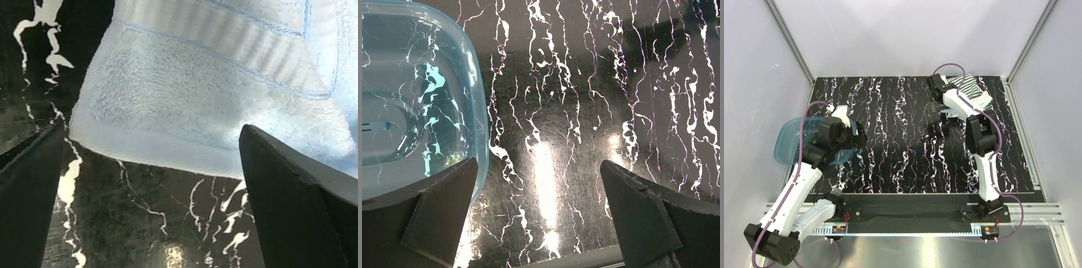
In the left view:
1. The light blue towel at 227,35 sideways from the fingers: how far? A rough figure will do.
3 cm to the right
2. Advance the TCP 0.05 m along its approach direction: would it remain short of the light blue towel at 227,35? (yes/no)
no
